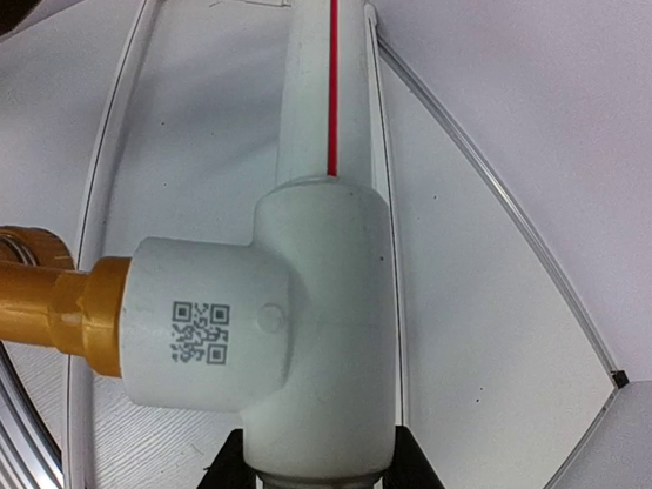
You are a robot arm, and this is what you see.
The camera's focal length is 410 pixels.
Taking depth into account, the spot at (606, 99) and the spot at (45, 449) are 811 millimeters apart.
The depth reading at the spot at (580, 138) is 473 millimeters.
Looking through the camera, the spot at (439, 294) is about 534 millimeters away.
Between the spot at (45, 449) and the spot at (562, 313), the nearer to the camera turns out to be the spot at (45, 449).
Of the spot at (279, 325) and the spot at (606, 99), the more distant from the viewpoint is the spot at (606, 99).
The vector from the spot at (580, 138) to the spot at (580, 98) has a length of 58 millimeters.
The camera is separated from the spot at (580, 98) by 442 millimeters.
